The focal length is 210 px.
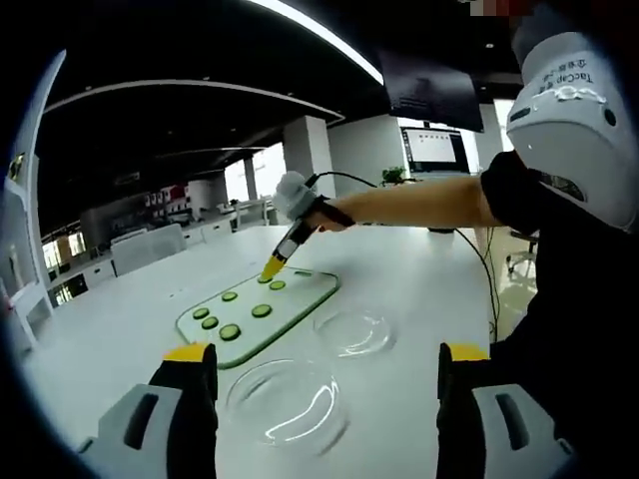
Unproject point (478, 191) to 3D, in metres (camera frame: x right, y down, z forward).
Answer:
(0.256, -0.088, 0.281)

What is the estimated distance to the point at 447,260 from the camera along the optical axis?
41.9cm

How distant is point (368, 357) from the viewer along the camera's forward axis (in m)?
0.210

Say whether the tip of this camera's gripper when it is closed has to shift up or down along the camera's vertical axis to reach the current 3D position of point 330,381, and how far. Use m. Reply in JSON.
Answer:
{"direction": "down", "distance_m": 0.091}

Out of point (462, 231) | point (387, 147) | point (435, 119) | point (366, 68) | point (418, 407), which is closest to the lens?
point (418, 407)

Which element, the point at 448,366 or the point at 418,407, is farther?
the point at 418,407

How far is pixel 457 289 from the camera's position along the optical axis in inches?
11.91

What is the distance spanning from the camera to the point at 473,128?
0.754 metres

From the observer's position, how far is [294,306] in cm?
32.7

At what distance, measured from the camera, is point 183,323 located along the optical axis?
0.290 m

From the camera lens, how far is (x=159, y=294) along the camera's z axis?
1.384ft

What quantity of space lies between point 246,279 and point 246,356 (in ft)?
0.901

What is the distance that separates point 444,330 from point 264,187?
6.253 m

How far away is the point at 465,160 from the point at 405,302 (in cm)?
92.2

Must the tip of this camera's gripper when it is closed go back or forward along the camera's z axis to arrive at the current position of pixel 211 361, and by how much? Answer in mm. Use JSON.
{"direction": "back", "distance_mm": 45}

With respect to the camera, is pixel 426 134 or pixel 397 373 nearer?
pixel 397 373

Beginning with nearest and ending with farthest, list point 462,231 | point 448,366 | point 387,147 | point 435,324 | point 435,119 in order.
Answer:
point 448,366
point 435,324
point 462,231
point 435,119
point 387,147

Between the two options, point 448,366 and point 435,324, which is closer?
point 448,366

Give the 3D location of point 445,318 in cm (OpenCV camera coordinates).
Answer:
(16.3, 10.3, 24.3)

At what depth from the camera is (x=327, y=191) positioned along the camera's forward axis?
4.703 meters

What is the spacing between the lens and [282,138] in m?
5.084

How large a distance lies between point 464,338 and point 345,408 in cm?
16.1

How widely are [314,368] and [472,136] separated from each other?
4.799 metres

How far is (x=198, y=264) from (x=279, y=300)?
1.568 ft

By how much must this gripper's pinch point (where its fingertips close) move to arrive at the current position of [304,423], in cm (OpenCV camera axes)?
(-1.7, 10.8, 1.0)

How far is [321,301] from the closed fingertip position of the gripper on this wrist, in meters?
0.227

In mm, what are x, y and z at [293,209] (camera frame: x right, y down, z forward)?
(-59, -61, 368)
